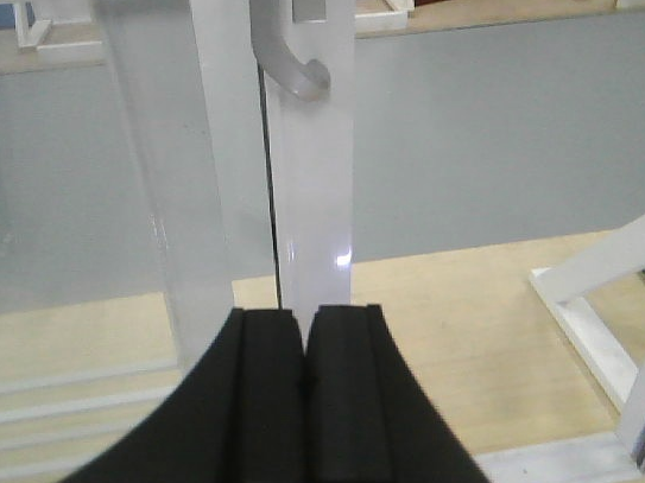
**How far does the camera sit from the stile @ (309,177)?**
about 553 mm

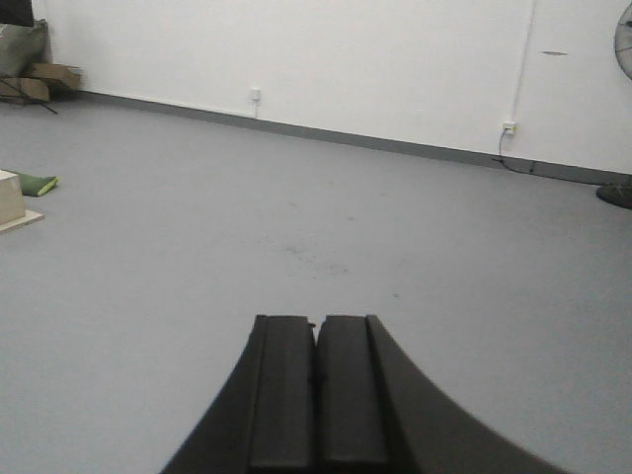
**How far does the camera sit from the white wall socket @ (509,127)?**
about 3460 mm

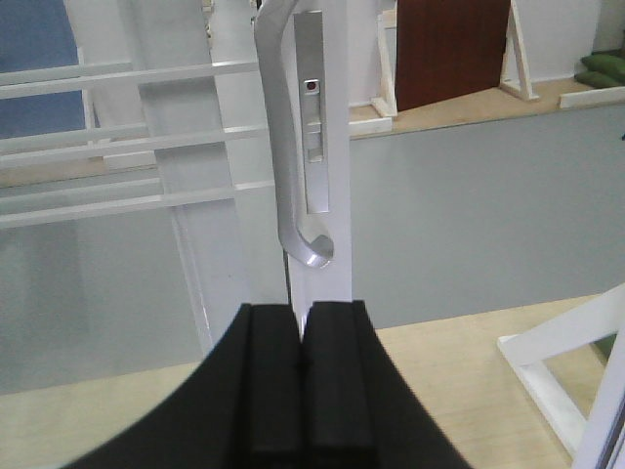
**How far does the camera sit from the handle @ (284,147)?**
about 455 mm

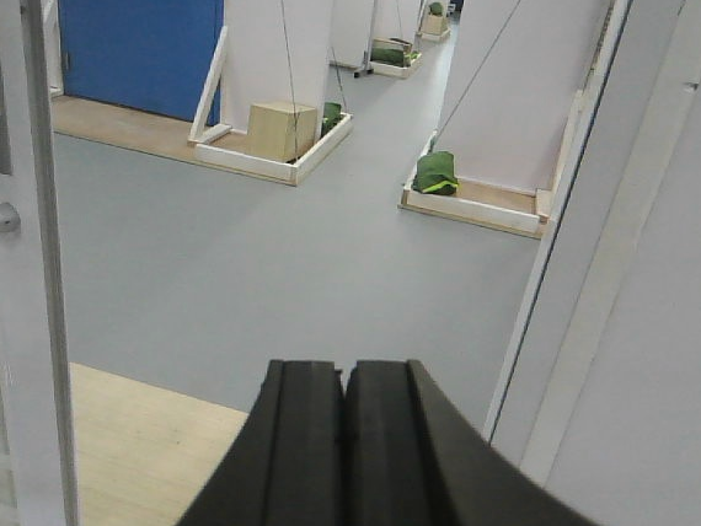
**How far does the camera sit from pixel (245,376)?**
about 1656 mm

